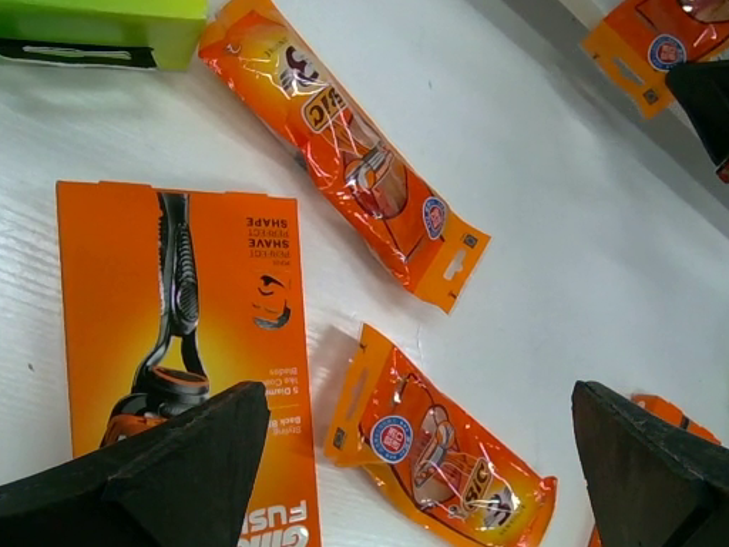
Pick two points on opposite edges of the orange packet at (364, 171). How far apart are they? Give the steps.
Real size ≈ 17.9 cm
Edges: (220, 14), (464, 281)
Size in the image = √((464 - 220)² + (281 - 14)²) = 362 px
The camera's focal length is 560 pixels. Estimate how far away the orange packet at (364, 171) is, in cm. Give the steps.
Depth = focal length × real size / size in the image = 560 × 17.9 / 362 = 27.7 cm
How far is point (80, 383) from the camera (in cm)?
22.0
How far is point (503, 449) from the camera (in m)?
0.348
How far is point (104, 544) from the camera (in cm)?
7.8
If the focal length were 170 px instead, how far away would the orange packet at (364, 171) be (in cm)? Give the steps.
Depth = focal length × real size / size in the image = 170 × 17.9 / 362 = 8.4 cm
